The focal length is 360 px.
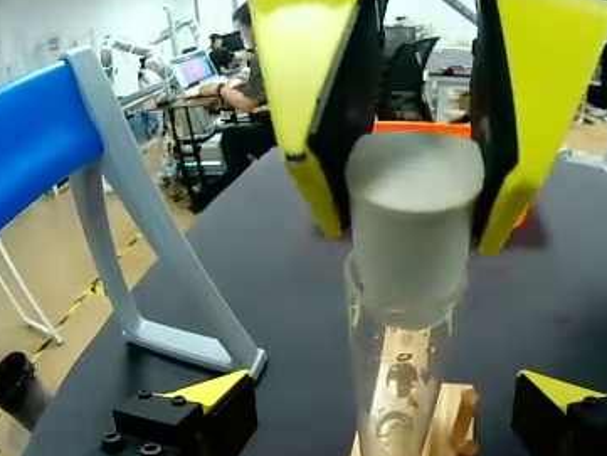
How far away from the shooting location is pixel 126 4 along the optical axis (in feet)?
13.602

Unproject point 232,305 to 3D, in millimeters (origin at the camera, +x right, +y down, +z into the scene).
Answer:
(-76, 79, 363)

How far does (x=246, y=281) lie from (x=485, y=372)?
0.261 meters

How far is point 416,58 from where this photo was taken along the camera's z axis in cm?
129.1

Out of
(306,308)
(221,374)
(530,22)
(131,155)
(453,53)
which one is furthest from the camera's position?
(453,53)

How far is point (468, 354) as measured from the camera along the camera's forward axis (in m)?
0.260

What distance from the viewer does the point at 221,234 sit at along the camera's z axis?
0.483m

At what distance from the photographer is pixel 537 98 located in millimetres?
58

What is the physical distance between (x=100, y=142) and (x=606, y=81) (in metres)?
4.824

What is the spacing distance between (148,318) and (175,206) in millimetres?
2227

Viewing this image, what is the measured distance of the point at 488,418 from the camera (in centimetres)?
20.7

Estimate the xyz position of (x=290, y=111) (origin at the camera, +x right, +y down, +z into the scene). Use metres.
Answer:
(-0.003, -0.024, 0.071)

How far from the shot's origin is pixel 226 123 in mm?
2820

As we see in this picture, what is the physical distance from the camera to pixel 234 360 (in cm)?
27.6

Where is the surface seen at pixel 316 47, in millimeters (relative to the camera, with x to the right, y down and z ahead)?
(1, -39, 71)

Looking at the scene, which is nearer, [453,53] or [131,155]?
[131,155]

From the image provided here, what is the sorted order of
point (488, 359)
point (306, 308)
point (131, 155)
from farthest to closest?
point (306, 308) → point (488, 359) → point (131, 155)

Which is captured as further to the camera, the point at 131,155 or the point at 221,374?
the point at 221,374

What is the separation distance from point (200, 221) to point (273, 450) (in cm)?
36.9

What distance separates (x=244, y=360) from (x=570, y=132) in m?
3.867

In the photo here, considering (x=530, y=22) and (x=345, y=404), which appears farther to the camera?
(x=345, y=404)

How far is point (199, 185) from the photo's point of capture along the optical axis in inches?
95.95

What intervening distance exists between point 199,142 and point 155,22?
3903mm
